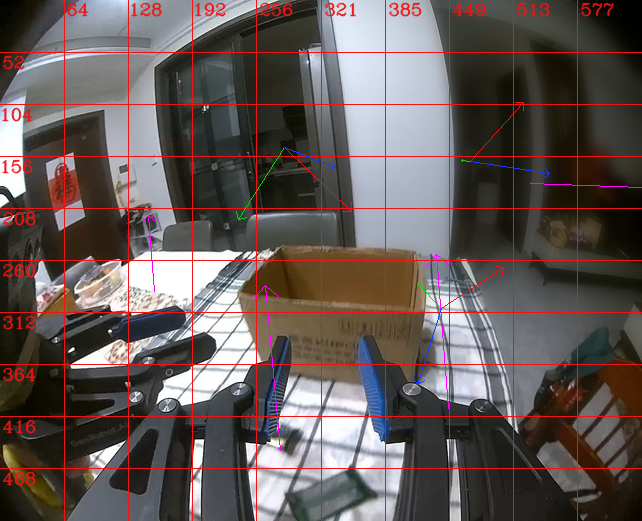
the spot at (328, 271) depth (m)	0.4
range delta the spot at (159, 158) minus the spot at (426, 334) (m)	1.2
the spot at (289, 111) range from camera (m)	3.0
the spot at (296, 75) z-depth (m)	2.7
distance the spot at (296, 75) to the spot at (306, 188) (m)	1.8
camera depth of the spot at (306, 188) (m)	3.4
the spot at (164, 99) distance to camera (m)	1.3
